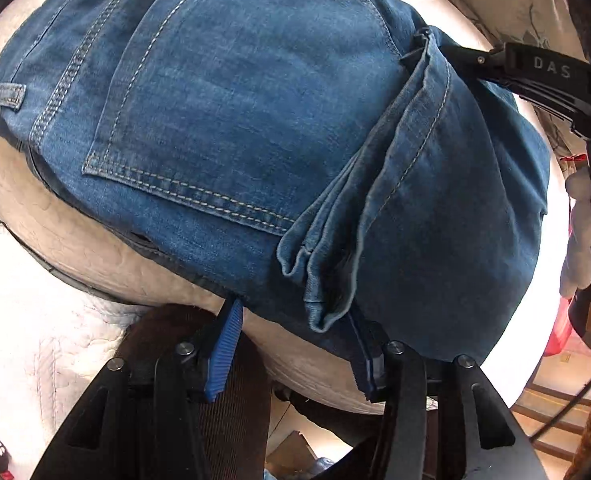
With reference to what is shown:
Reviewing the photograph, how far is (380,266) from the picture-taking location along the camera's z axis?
119 millimetres

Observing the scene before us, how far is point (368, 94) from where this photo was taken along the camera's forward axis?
0.098 metres

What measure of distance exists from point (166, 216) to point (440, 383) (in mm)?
124

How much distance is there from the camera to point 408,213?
0.366 feet

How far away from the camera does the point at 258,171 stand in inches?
3.73

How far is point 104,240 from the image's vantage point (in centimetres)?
11.1

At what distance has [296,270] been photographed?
0.336ft

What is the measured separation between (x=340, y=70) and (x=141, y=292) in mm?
165

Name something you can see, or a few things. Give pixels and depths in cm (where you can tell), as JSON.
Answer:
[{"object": "white quilted mattress", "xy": [54, 354]}, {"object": "folded blue jeans", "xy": [237, 107], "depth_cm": 8.5}]

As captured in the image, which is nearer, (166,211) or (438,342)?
(166,211)

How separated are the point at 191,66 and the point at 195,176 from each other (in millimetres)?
47

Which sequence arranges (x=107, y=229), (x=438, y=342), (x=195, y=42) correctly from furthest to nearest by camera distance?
(x=438, y=342)
(x=107, y=229)
(x=195, y=42)

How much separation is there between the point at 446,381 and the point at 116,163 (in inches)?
6.05

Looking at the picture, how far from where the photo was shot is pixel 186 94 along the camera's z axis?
7.8 cm

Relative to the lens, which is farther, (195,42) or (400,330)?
(400,330)

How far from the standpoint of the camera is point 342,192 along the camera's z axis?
3.94 inches

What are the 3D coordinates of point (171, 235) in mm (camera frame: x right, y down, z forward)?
(-52, -2, 94)

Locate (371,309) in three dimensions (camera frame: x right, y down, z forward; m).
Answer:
(0.041, 0.037, 0.124)
